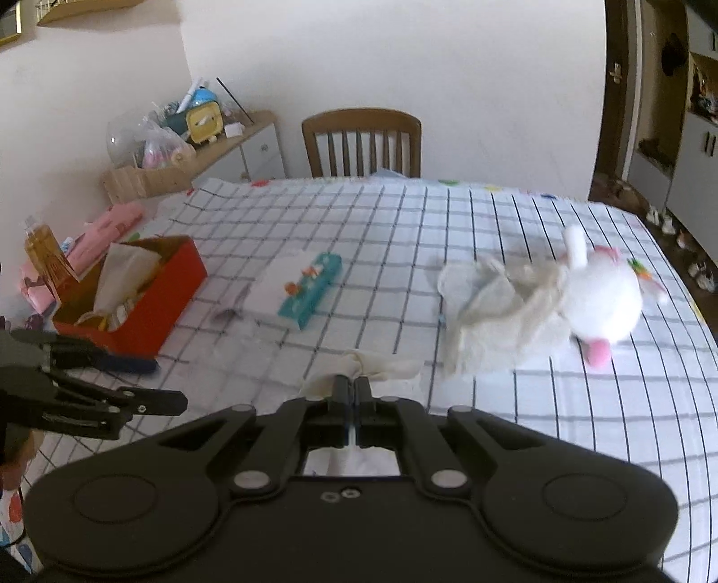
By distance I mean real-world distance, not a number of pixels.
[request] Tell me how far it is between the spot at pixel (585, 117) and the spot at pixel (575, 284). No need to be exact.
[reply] ~114 centimetres
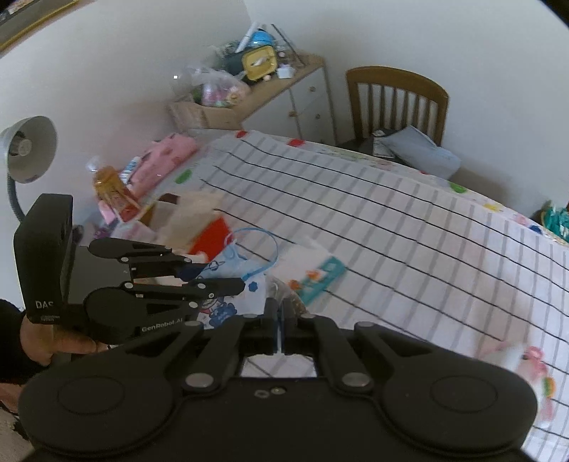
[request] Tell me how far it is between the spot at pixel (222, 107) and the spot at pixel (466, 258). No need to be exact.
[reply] ~74 centimetres
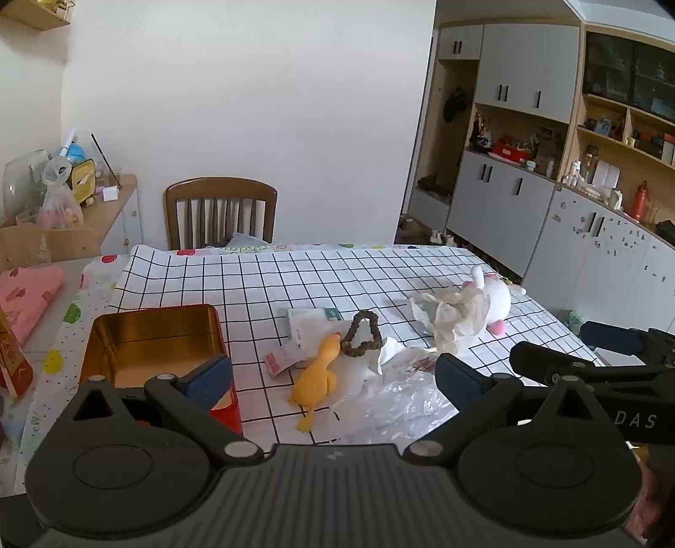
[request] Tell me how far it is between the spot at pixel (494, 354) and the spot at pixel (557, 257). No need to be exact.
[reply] ~190 centimetres
